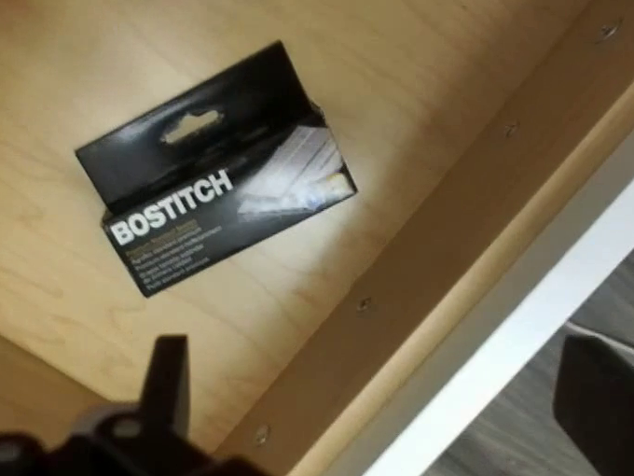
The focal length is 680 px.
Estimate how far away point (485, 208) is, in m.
0.284
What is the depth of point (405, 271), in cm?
31.2
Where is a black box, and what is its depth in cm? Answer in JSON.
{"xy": [222, 168], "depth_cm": 29.9}
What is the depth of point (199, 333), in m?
0.356
